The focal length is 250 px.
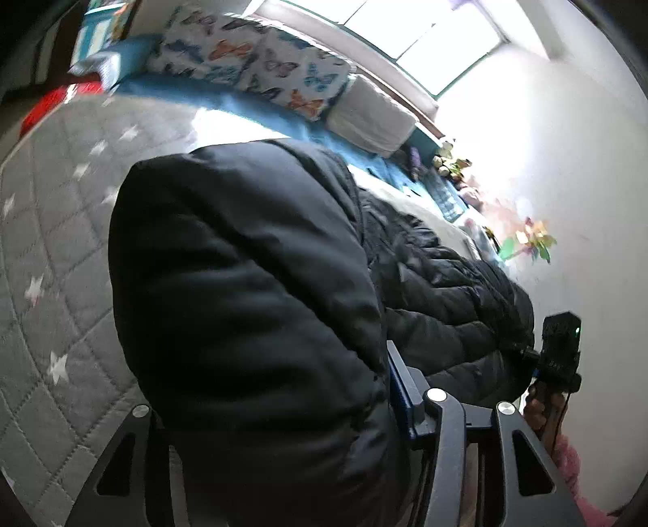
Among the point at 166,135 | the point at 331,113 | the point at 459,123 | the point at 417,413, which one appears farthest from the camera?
the point at 459,123

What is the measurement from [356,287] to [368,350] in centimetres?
2.2

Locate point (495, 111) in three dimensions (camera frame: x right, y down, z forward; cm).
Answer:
(160.2, -159.4, 150.7)

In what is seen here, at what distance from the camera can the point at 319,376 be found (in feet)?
0.210

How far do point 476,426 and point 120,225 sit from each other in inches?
4.96

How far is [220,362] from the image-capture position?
5.4 cm

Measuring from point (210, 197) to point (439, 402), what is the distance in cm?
9.5

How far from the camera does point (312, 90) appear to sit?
1.207m

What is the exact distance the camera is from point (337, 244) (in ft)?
0.289

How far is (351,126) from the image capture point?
1.443m

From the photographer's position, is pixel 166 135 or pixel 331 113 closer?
pixel 166 135

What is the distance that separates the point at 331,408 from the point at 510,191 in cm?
210.6

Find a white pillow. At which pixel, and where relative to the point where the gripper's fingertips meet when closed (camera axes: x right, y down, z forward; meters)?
[373,118], offset (0.331, -1.155, 1.290)

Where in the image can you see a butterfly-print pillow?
(259, 61)

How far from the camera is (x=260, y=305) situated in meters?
0.063

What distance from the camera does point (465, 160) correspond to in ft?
5.627

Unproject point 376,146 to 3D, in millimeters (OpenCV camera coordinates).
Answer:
(366, -971, 1574)

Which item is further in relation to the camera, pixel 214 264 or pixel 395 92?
pixel 395 92

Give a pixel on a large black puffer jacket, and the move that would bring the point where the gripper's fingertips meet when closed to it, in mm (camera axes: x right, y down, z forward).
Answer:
(251, 283), offset (-19, -34, -66)

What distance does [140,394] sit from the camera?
0.138 metres
